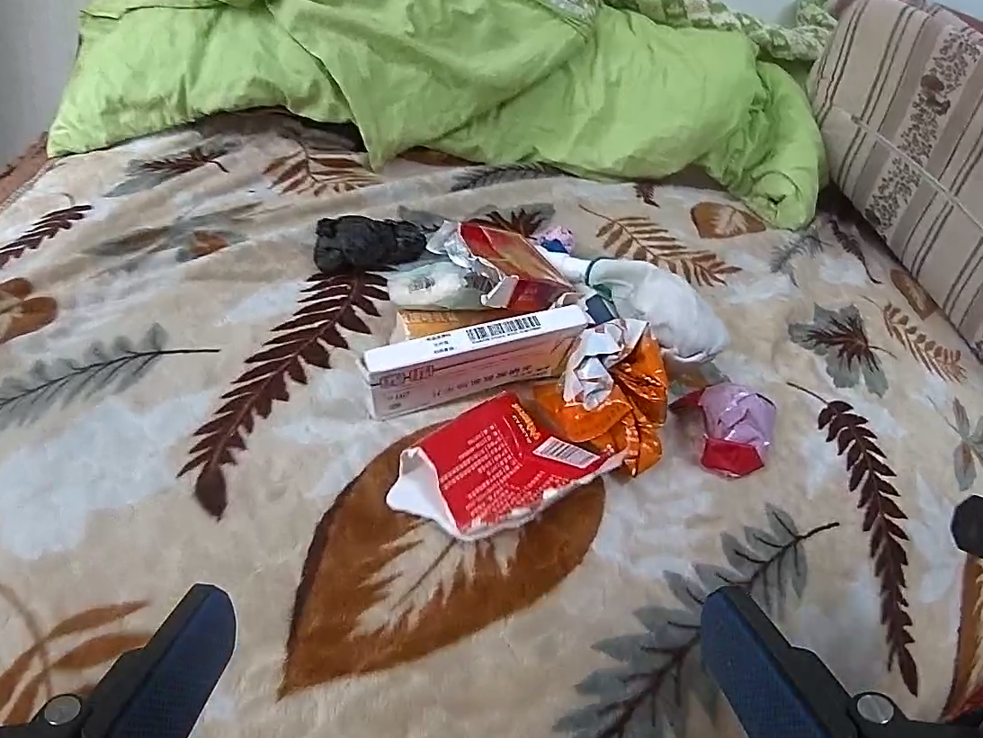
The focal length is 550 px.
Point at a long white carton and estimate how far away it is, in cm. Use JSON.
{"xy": [448, 367], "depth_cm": 26.1}
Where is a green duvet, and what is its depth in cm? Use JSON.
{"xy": [472, 30], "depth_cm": 51.9}
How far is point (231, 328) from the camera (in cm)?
32.0
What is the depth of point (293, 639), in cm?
19.2
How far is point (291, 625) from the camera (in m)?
0.196
